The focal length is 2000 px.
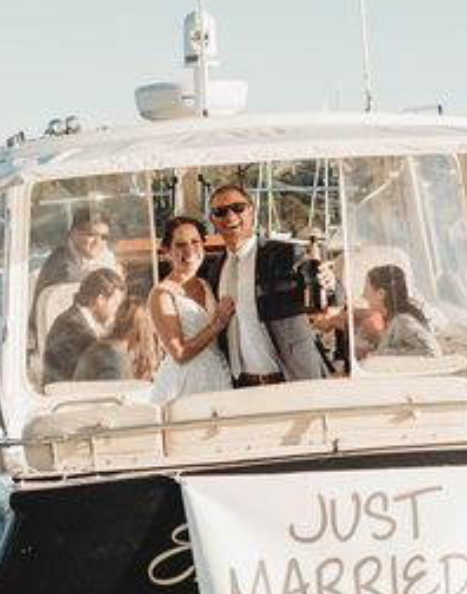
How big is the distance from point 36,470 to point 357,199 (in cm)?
253

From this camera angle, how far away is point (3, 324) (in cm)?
1046

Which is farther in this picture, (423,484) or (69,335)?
(69,335)

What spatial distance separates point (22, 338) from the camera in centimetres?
1034

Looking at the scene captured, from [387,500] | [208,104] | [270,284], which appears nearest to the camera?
[387,500]

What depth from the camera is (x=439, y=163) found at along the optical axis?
11.0 m

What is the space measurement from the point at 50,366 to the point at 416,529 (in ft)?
8.90

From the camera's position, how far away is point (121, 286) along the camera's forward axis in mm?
10473

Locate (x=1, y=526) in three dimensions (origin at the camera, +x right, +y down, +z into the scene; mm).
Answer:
(-1008, 998, 8689)

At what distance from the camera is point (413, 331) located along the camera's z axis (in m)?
10.2

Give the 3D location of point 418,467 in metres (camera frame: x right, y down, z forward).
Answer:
(0.77, 0.71, 8.31)

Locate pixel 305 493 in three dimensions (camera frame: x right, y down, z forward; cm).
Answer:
(30, 82, 827)

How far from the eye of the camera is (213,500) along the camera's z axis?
8251 millimetres

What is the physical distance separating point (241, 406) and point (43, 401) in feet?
5.39

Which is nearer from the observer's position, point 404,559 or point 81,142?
point 404,559

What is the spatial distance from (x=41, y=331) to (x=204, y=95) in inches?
98.4

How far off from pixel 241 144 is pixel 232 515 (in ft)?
6.09

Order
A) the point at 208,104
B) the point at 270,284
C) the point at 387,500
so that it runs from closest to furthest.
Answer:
the point at 387,500 < the point at 270,284 < the point at 208,104

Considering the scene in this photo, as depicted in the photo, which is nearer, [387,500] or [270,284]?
[387,500]

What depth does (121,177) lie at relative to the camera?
10.7m

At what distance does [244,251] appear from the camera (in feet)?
32.2

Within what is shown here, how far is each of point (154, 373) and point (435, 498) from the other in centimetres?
241

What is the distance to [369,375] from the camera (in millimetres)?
9840
